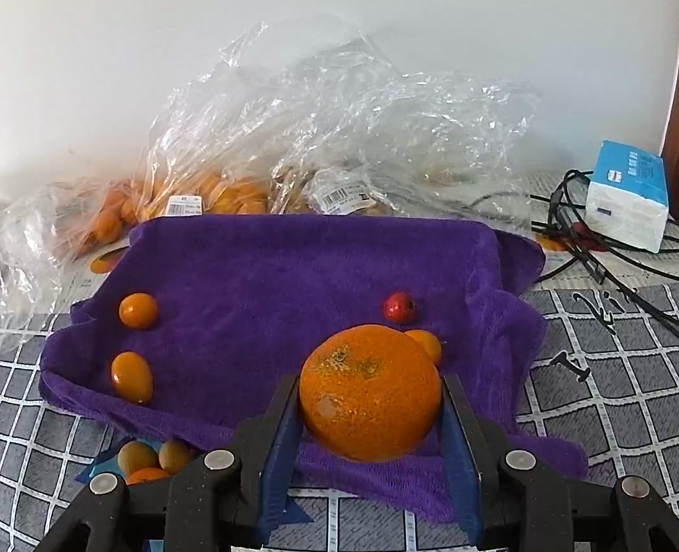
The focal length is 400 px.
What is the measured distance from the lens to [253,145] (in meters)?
0.415

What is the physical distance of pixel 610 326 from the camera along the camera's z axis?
0.832 ft

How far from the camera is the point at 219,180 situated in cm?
41.1

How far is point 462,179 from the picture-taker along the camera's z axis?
0.388 m

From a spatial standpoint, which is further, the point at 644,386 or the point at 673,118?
the point at 673,118

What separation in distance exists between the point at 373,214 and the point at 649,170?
0.308 metres

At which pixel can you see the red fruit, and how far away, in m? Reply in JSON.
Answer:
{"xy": [398, 307], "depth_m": 0.271}

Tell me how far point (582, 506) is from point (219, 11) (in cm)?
49.5

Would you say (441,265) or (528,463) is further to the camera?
(441,265)

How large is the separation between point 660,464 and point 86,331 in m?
0.430

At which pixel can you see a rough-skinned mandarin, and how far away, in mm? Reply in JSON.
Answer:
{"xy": [370, 413], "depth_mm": 95}

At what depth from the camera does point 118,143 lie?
46.7 cm

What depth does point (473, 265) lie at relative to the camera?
29.5cm

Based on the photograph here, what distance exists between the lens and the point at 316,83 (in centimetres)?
38.4

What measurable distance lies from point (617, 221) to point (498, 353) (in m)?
0.226

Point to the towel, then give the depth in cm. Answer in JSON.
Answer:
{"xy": [285, 270], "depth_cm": 34.3}

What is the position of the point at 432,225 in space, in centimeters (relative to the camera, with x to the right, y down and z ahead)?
(7.6, -4.1, 31.6)

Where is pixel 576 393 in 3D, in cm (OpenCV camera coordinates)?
(15.1, 7.5, 21.3)

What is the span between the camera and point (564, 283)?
0.296m

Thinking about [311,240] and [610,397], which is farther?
[311,240]

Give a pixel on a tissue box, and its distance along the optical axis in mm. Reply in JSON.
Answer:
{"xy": [627, 194], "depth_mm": 295}
